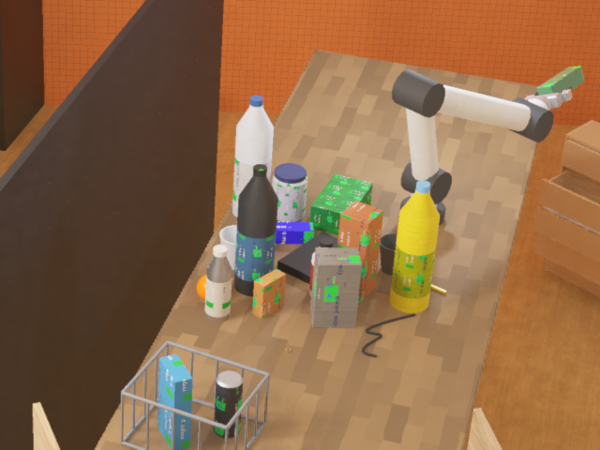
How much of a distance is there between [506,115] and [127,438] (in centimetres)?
130.0

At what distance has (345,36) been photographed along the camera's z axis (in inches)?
244.50

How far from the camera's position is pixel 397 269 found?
358.2 cm

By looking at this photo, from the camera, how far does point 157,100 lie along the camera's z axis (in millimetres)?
4224

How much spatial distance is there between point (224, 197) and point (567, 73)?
6.048ft

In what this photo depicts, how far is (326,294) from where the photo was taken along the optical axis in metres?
3.503

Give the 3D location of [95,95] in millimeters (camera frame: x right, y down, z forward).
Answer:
(-469, -297, 3698)

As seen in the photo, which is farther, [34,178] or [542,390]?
[542,390]

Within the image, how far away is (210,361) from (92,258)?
61.5 centimetres

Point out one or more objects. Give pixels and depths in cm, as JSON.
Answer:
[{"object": "box", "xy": [363, 238], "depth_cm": 356.3}]

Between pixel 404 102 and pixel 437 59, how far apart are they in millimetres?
2602

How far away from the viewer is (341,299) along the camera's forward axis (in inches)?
138.30

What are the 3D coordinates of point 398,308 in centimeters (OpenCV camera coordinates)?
(22.2, 18.8, 362.4)

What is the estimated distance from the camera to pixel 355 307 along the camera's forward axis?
352.7 centimetres

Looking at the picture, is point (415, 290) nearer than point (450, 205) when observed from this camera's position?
Yes

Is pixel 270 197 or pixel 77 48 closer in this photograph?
pixel 270 197

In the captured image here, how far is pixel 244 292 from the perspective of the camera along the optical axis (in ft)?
11.924

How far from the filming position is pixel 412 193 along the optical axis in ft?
12.902
